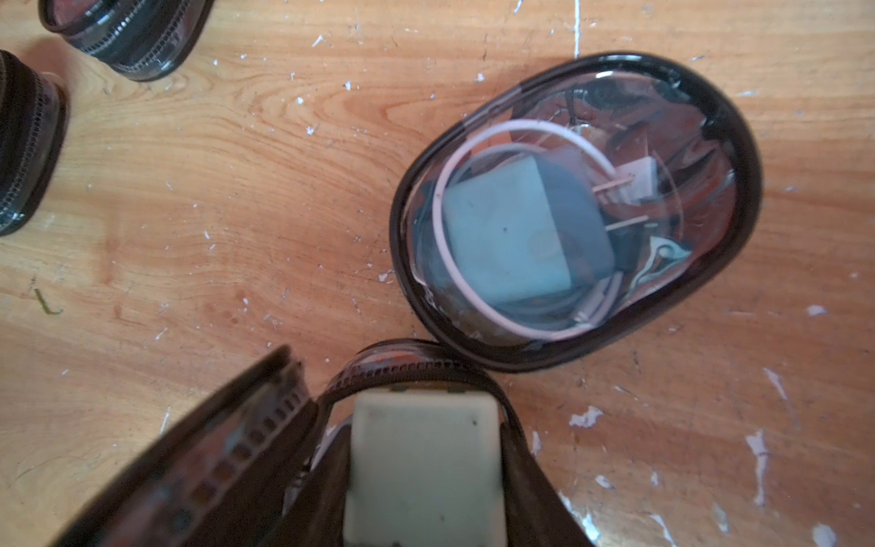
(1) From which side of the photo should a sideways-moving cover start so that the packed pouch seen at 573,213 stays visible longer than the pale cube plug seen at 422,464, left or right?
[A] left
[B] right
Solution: [A] left
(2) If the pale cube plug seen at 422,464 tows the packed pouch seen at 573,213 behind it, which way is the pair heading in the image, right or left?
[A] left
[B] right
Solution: [A] left
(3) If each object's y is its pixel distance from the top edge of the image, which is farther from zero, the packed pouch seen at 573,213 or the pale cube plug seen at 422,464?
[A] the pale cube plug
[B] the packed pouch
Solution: [A] the pale cube plug
